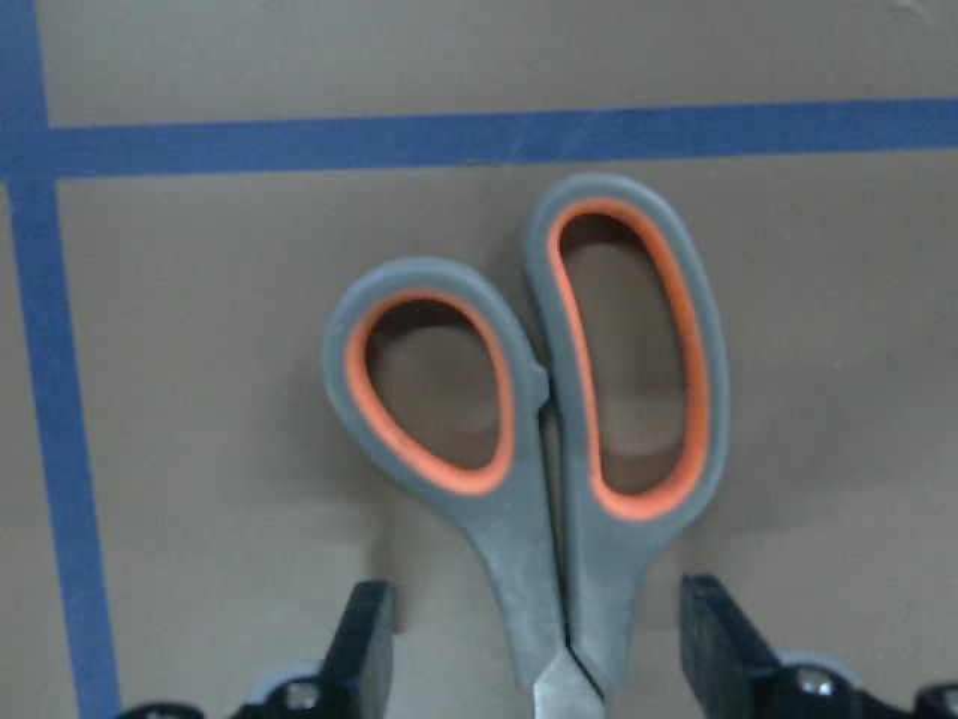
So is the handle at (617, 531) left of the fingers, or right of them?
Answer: The handle at (617, 531)? right.
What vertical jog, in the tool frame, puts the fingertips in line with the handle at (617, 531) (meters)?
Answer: That's 0.026 meters up, gripper frame.
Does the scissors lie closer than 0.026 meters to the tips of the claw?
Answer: yes
